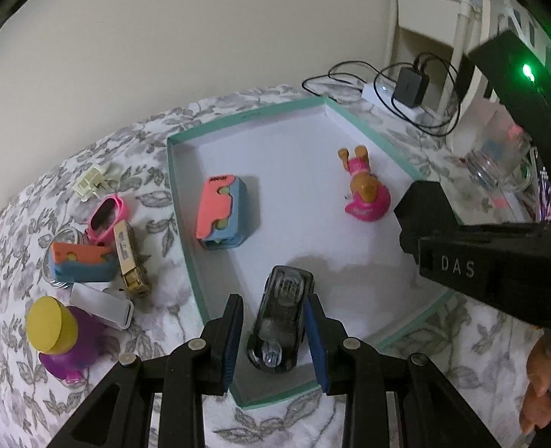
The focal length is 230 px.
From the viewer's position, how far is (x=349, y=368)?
6.5 cm

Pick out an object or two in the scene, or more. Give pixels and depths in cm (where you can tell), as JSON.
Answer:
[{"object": "floral cloth", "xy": [16, 360]}, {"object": "teal-rimmed tray", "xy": [182, 217]}, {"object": "gold harmonica", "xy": [131, 264], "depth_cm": 16.2}, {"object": "coral-and-blue case", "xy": [221, 211], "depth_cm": 18.4}, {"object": "black toy car", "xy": [280, 320], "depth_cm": 12.4}, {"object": "pink ring-shaped toy", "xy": [107, 218]}]

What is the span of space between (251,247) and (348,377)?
13.6cm

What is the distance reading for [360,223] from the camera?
0.641ft

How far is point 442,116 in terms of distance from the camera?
0.324 metres

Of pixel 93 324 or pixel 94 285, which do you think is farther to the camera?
pixel 94 285

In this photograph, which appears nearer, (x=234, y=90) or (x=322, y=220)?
(x=322, y=220)

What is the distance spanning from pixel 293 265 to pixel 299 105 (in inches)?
9.06

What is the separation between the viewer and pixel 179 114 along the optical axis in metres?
0.349

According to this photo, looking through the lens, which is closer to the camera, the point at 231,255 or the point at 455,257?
the point at 455,257

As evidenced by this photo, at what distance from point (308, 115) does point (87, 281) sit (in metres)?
0.331

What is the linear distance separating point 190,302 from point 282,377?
3.47 inches

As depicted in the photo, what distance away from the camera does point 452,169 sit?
24.7 cm

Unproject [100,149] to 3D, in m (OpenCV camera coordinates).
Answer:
(-0.320, -0.145, 0.321)

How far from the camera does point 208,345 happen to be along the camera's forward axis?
7.4cm

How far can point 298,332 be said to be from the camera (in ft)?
0.396

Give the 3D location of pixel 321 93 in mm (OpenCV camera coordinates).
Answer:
(83, -238, 368)

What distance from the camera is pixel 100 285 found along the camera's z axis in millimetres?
169
